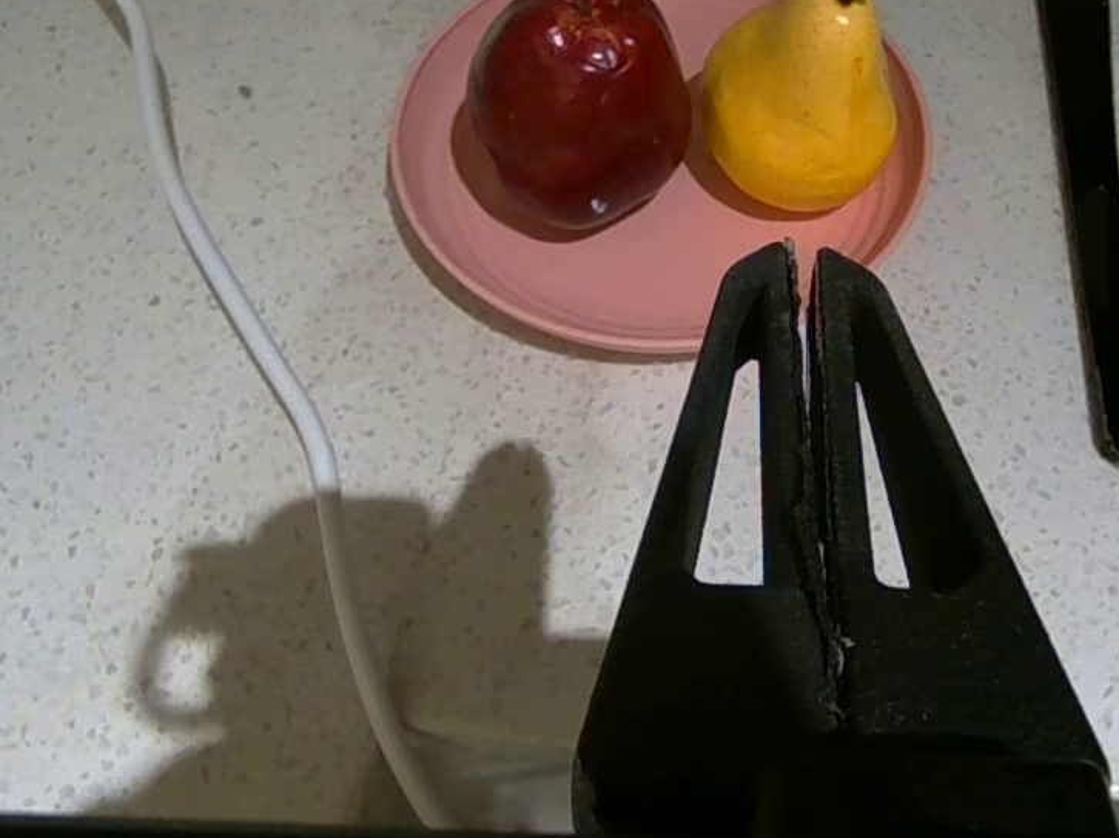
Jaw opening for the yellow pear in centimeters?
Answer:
6.5 cm wide.
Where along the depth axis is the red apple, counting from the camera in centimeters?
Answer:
The camera is 31.1 cm from the red apple.
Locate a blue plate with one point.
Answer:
I don't see the blue plate anywhere in the frame.
